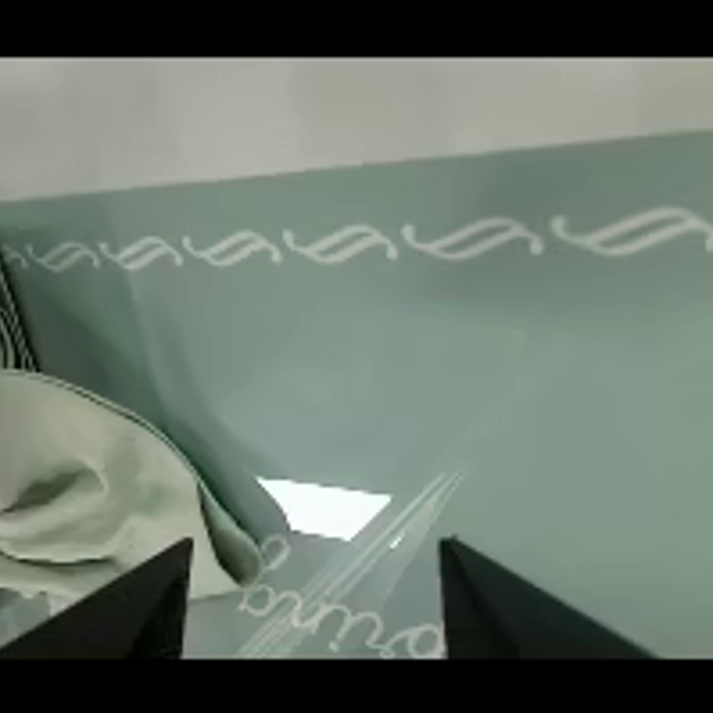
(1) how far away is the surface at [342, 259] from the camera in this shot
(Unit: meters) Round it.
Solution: Roughly 0.21 meters
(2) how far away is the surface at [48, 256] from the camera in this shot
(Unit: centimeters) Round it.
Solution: Roughly 27 centimeters
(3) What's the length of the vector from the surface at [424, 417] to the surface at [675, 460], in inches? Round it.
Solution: Roughly 2 inches
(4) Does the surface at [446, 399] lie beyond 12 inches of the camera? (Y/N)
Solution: N
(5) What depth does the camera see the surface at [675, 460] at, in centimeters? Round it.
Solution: Roughly 18 centimeters
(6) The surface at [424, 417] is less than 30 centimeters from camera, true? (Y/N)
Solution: Y
